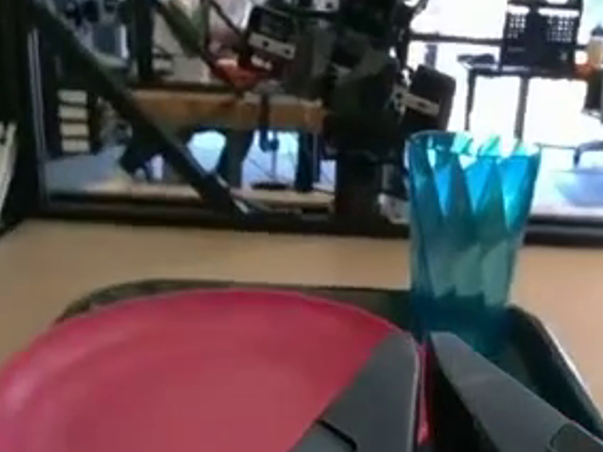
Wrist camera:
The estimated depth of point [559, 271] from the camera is 27.0 inches.
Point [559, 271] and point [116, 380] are 17.8 inches apart.
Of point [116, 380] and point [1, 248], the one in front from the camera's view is point [116, 380].
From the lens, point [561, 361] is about 18.0 inches away.
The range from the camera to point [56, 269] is 25.3 inches.
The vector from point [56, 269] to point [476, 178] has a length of 15.6 inches.
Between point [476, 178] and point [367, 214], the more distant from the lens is point [367, 214].
